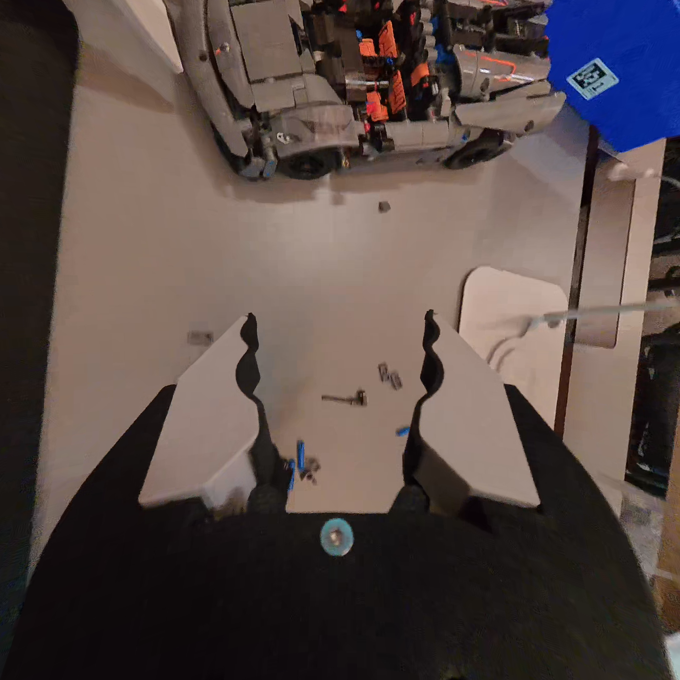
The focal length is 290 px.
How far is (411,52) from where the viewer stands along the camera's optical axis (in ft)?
0.67

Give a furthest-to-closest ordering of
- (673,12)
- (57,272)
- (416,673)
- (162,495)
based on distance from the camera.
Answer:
(673,12) > (57,272) > (162,495) > (416,673)

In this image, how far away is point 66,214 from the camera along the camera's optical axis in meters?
0.18

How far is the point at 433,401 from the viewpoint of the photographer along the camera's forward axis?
0.270 ft

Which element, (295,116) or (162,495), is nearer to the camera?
(162,495)

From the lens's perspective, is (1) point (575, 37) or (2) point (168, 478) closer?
(2) point (168, 478)

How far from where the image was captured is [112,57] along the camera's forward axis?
0.596 ft

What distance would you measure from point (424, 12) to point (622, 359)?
0.48 m

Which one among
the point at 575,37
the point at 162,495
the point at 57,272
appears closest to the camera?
the point at 162,495

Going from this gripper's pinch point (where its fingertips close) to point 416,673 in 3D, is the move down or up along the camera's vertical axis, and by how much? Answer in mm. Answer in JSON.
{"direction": "down", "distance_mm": 58}

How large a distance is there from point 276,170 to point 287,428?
20.4 centimetres

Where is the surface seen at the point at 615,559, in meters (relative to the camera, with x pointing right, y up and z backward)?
(0.049, -0.039, -0.051)

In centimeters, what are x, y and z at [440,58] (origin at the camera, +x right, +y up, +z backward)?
(7.2, 20.1, -20.4)

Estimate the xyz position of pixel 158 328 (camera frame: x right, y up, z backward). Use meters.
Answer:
(-0.127, 0.008, -0.199)

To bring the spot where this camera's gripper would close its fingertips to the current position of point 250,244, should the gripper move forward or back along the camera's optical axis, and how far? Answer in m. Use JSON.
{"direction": "forward", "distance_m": 0.067}

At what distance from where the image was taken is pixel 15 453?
165mm

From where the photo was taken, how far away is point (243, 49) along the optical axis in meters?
0.17

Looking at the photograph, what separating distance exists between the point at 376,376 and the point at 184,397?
0.657 ft

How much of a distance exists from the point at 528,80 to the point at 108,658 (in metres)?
0.35

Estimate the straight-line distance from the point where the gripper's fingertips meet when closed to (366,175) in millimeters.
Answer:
166

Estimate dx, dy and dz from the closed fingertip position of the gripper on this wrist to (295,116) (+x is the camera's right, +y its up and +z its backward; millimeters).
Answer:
(-28, 126, -27)

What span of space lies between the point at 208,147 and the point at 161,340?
0.466 ft

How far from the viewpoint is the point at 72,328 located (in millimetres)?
182

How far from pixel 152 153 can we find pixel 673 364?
1373 mm

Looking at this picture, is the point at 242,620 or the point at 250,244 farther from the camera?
the point at 250,244

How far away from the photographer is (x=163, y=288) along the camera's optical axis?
0.20m

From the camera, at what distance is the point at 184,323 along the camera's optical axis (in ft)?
0.67
